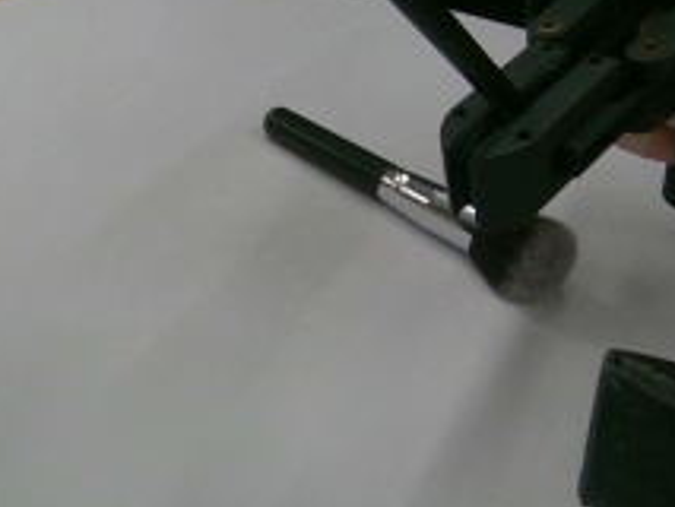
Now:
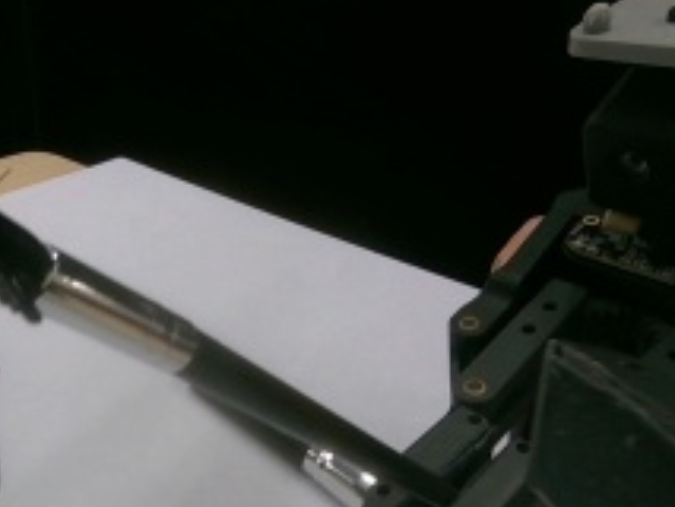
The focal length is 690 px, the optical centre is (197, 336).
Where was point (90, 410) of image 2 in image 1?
[169, 157]
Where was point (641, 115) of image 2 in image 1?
moved
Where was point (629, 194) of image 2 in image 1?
out of view
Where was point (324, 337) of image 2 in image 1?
[395, 88]
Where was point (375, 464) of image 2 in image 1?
[457, 40]
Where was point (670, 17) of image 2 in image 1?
out of view
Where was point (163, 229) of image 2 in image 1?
out of view
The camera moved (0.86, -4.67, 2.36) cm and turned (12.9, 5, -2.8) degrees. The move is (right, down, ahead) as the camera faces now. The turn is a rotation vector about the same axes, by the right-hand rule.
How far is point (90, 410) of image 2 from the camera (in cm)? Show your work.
In image 1: (169, 157)
Lens distortion: small
With the camera's turn undone = (169, 157) rotated by (-12.9, -5, 2.8) degrees = (115, 313)
Disparity in y = 313 - 410 = -97 px
Pixels from centre = 313 - 336 = -23 px
Depth = (focal length · move down - pixels from centre · move ahead) / disparity = (690 · (-4.67) - (-23) · 2.36) / (-97) = (-3222.3 - (-54.28)) / (-97) = -3168.02 / (-97) = 32.7 cm
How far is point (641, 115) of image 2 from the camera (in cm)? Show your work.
In image 1: it moved, so can't triangulate
Estimated depth ≈ 15.3 cm
